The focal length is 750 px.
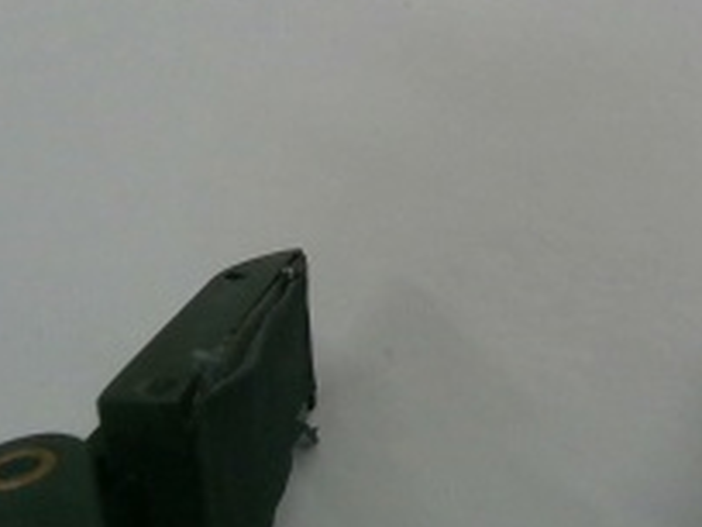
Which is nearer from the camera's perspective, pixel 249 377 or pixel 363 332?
pixel 249 377

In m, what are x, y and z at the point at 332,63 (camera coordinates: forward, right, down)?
(0.140, -0.003, -0.037)

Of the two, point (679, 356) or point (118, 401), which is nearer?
point (118, 401)

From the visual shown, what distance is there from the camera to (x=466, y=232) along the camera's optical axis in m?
0.12

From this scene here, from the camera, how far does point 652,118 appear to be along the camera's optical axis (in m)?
0.12

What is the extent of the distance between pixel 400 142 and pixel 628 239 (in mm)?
42

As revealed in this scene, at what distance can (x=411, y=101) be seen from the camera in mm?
133

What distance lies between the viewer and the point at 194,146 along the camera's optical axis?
13.5 centimetres

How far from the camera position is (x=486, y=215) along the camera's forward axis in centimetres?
12.0

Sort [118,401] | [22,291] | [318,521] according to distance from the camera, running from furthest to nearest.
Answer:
[22,291]
[318,521]
[118,401]

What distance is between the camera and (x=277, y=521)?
103 mm

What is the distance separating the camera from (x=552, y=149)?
12.4cm

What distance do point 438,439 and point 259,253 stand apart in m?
0.04

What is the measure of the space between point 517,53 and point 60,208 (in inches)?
3.24

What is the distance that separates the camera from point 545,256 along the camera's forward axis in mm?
115

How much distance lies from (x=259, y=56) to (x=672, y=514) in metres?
0.10

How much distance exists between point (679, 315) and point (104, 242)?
0.09m

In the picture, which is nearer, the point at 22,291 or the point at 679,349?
the point at 679,349

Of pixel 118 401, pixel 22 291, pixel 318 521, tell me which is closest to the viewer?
pixel 118 401

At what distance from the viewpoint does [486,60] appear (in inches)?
5.32

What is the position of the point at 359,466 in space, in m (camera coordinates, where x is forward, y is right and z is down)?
(0.103, 0.002, 0.027)

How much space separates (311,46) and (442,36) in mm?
24

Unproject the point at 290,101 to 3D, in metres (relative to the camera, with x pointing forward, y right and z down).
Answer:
(0.137, -0.010, -0.029)
